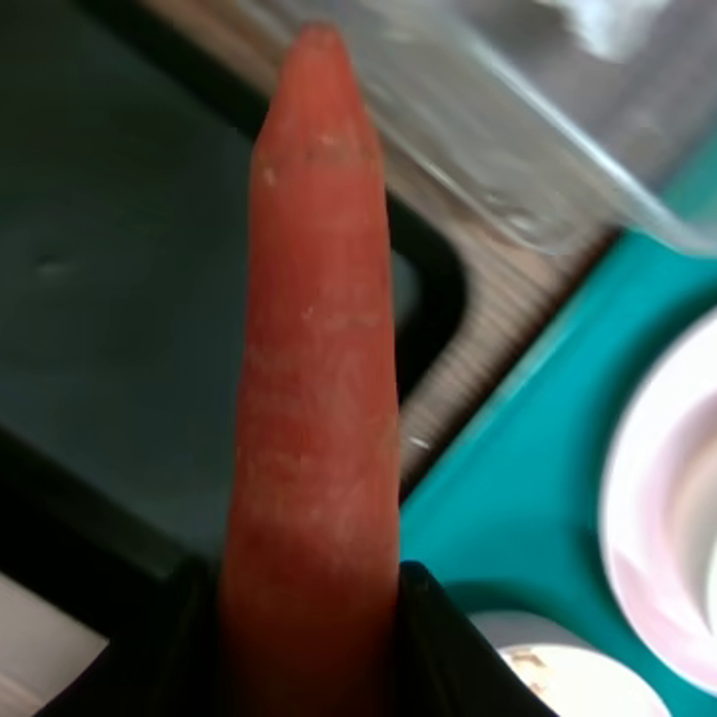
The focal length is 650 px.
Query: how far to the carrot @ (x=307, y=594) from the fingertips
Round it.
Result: 1 in.
